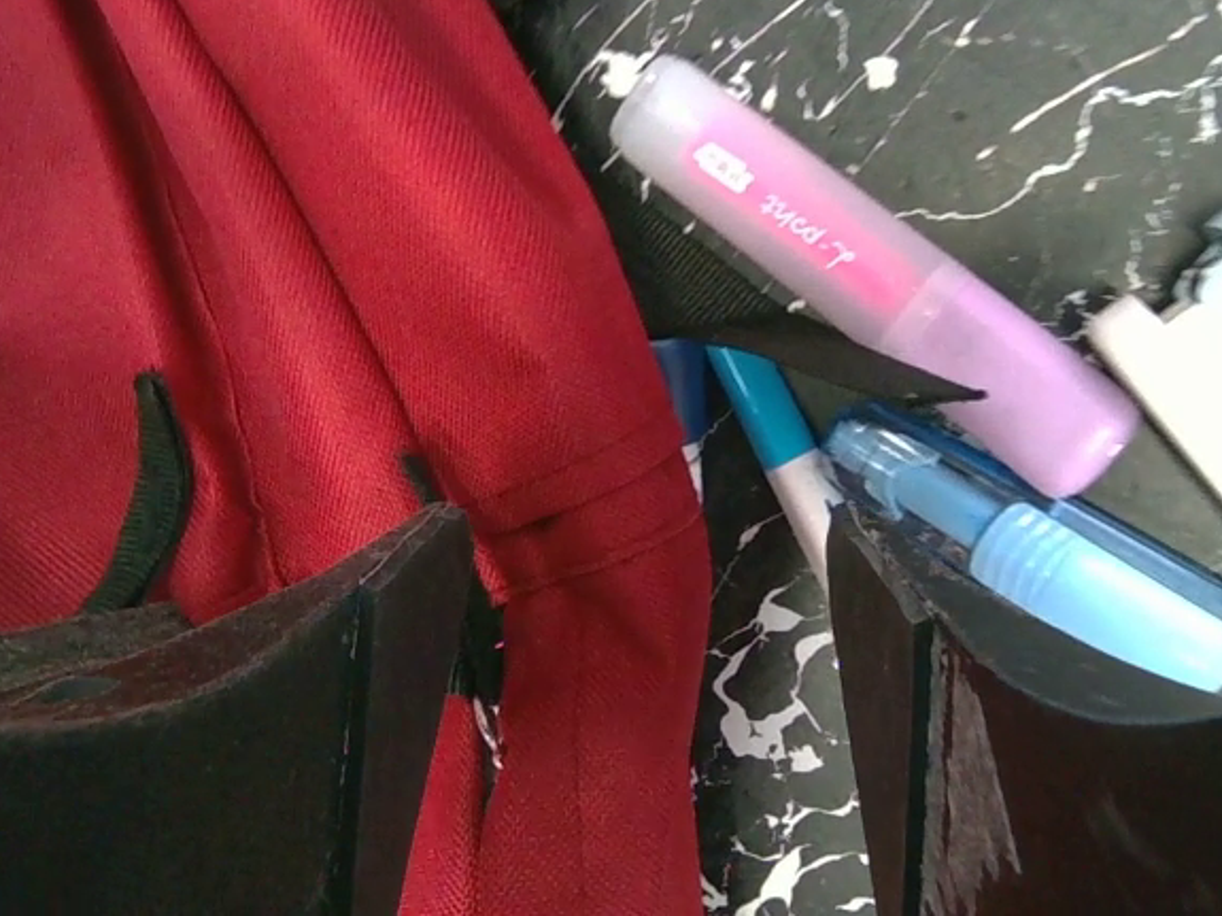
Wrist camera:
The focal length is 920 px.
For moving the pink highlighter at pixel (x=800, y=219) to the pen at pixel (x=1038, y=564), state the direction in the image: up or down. Down.
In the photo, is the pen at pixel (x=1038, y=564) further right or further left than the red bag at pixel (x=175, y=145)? Right.
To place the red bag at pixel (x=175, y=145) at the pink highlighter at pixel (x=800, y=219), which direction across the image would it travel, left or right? Right.
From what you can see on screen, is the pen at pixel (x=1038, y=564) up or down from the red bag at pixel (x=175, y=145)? Down.
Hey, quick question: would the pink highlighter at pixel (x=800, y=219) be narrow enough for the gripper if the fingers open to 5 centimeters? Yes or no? Yes.
